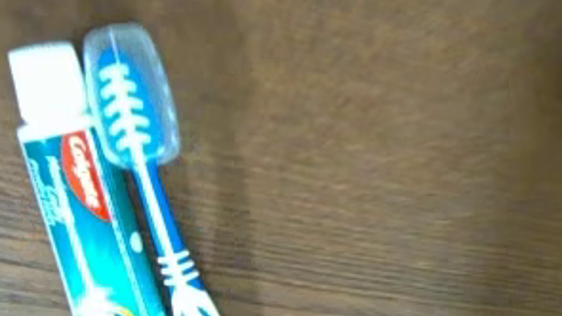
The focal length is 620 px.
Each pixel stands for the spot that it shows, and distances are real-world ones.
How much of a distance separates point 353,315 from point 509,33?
0.337 feet

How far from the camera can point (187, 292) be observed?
18.0cm

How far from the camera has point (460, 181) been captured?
0.192 metres

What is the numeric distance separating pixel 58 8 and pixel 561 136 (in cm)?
15.9

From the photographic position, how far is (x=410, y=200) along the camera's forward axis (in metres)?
0.192

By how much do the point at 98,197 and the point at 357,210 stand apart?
0.074 meters

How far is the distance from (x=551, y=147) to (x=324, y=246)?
0.080 m

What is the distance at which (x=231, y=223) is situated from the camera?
19.6cm

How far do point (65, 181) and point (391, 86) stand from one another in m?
0.096

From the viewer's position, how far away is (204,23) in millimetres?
193

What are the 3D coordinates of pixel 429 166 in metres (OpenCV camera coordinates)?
(0.047, 0.003, 0.192)

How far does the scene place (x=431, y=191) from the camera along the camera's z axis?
0.630 ft

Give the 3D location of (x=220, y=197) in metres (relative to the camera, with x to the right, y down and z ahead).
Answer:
(-0.018, 0.012, 0.195)

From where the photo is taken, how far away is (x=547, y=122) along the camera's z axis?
0.189 metres

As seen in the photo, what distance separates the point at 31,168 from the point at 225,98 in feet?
0.184

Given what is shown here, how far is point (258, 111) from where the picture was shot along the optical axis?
0.635 ft

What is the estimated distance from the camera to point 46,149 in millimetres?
175

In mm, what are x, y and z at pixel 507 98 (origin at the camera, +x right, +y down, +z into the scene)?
(72, -19, 189)
